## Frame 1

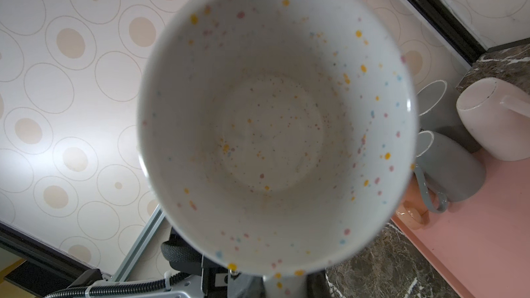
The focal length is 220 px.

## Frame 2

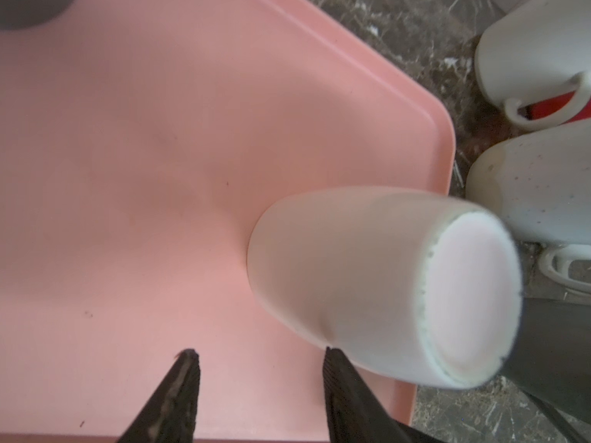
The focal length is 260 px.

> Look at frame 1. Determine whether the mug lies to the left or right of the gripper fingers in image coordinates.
right
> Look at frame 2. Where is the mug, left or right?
right
